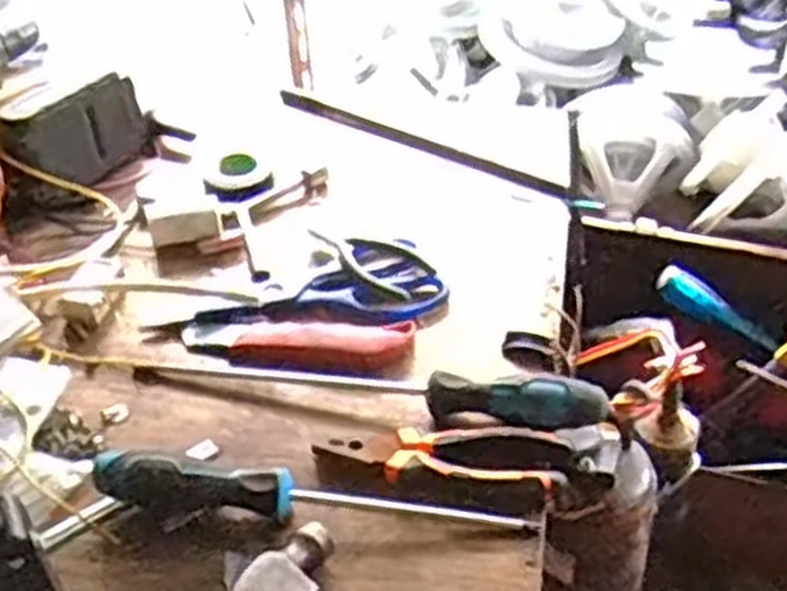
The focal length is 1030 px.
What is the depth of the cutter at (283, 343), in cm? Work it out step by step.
Opposite edges: (182, 343), (414, 348)
Actual size parallel to the image plane ≈ 15.8 cm
Size in pixels = √((414 - 182)² + (348 - 343)²) = 232 px
Distance from the camera = focal length × actual size / size in pixels = 1030 × 15.8 / 232 = 70.1 cm
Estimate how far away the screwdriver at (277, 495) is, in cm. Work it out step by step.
Opposite edges: (96, 489), (537, 523)
Actual size parallel to the image plane ≈ 25.8 cm
Size in pixels = √((537 - 96)² + (523 - 489)²) = 442 px
Distance from the camera = focal length × actual size / size in pixels = 1030 × 25.8 / 442 = 60.1 cm
